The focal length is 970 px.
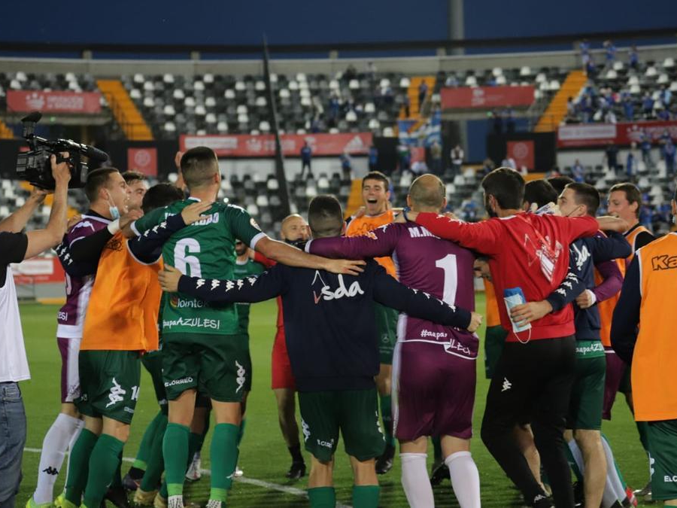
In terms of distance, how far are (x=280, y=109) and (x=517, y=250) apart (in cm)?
4481

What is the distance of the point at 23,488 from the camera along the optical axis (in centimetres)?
805

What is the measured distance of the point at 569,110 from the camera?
4817cm

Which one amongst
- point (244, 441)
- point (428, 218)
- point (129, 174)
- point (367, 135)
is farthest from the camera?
point (367, 135)

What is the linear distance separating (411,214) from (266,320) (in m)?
19.1

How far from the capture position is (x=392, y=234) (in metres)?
6.14

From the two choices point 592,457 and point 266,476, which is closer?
point 592,457

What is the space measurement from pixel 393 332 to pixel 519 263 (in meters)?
2.93

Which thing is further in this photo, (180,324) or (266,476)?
(266,476)

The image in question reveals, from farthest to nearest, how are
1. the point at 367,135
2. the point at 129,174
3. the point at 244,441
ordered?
the point at 367,135 → the point at 244,441 → the point at 129,174

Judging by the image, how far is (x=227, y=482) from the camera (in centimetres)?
647

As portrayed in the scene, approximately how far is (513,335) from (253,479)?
10.2ft

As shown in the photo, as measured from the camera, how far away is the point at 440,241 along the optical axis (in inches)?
243

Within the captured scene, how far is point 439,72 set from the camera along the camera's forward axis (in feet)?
174

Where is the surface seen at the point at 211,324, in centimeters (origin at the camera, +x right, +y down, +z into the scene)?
(-85, 48, 656)

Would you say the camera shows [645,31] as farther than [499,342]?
Yes

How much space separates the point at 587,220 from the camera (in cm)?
655

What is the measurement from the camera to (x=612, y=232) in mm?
7306

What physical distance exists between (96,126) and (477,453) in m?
42.5

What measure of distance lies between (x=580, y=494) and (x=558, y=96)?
4491 centimetres

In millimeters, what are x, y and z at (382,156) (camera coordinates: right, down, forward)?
(2077, -4613, 45750)

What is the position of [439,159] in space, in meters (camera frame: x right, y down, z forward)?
(4.81, -4.47, 46.01)

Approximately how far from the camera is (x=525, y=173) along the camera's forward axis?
146 feet
